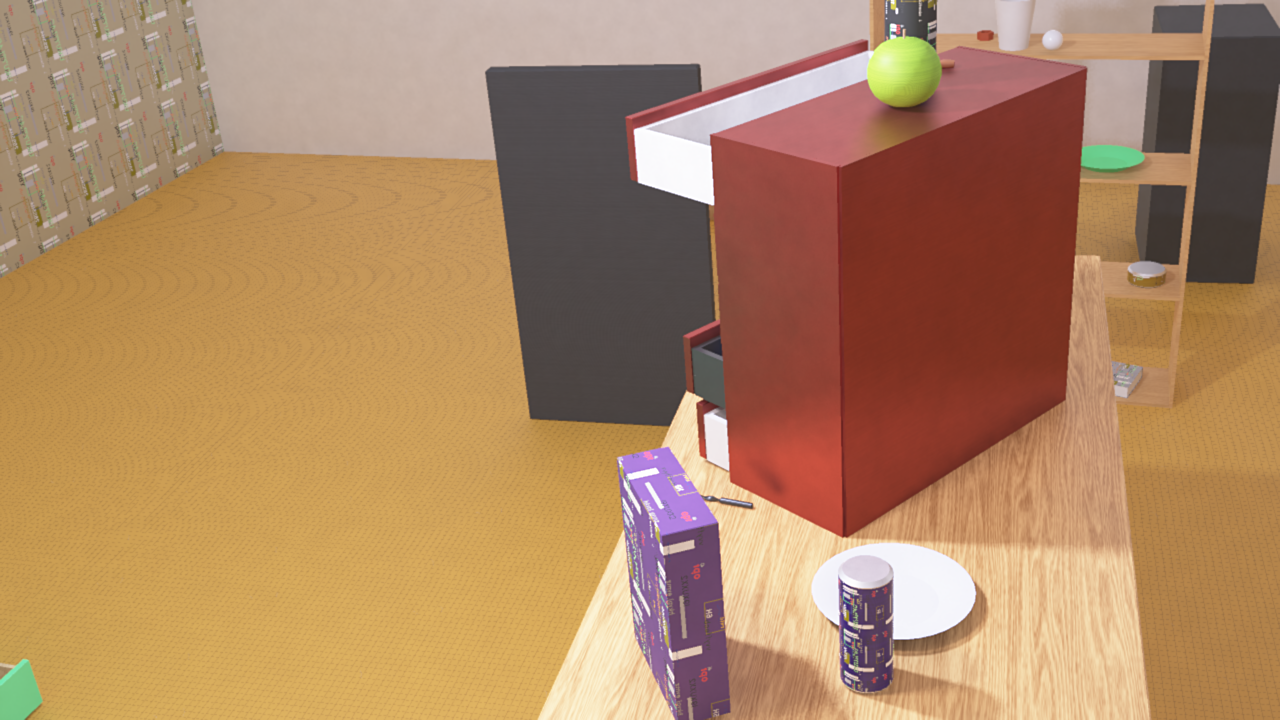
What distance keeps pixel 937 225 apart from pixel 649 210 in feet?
5.329

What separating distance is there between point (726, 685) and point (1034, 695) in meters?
0.300

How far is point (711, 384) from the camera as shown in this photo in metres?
1.726

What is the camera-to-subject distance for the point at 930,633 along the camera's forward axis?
1.423 m

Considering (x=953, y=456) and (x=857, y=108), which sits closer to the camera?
(x=857, y=108)

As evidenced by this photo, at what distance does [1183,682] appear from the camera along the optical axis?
7.984 feet

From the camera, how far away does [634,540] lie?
4.533 ft

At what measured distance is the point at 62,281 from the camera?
180.51 inches

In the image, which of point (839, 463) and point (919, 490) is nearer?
point (839, 463)

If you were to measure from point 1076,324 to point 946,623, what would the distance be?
0.782m

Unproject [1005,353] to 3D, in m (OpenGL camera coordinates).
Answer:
(0.455, 0.008, -1.733)

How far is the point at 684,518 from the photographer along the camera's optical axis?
1.277 metres

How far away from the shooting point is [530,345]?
3.380 meters

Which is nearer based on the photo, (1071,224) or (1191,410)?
(1071,224)

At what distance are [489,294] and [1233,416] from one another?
6.896 feet

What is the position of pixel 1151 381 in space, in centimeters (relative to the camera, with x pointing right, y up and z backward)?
(124.4, -5.2, -338.9)

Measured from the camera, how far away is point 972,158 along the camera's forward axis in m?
1.565
